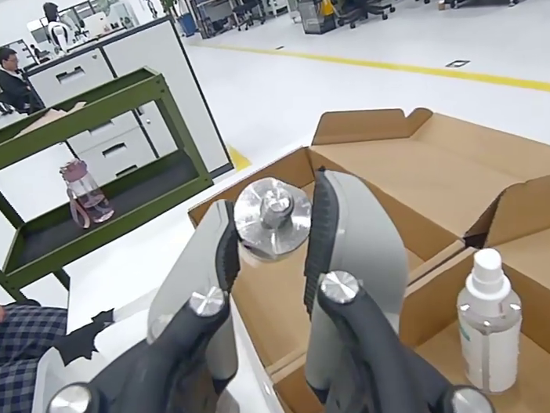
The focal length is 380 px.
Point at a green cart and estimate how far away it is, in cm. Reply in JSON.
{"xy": [49, 135], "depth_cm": 92.8}
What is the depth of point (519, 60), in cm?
215.9
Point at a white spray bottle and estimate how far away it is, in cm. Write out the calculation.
Location: (488, 330)
Edge pixels: (458, 320), (521, 320)
Apparent size = 521 - 458 = 63 px
Physical size ≈ 4.0 cm
Depth = focal length * physical size / apparent size = 380 * 4.0 / 63 = 24.1 cm
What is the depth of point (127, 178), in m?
1.376
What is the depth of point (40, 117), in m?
1.158
